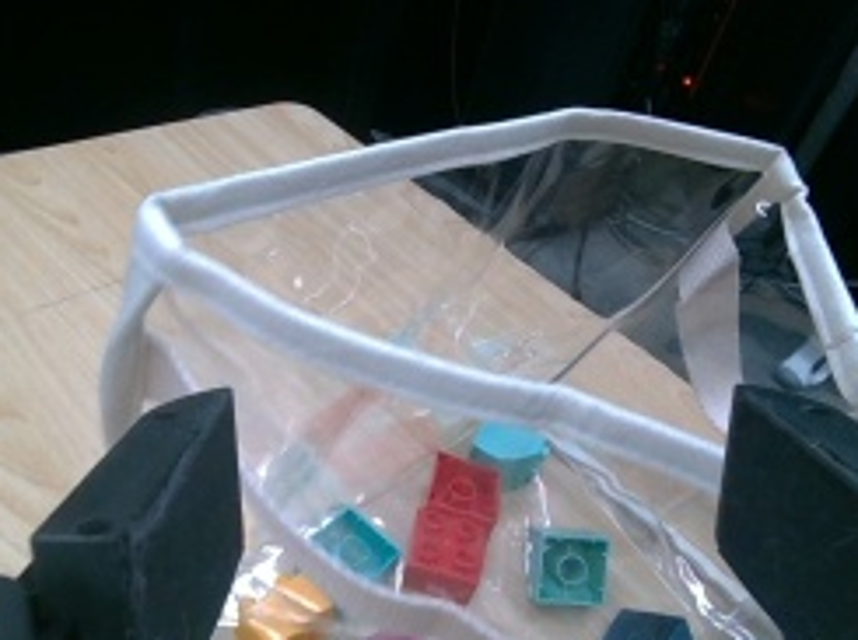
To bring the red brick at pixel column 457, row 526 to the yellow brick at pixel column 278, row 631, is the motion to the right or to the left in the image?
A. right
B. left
B.
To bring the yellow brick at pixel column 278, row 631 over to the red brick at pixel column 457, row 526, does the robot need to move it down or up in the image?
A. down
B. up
B.
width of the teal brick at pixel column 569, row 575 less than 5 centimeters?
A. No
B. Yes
B.
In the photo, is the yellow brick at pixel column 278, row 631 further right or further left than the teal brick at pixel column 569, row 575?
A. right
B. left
B.
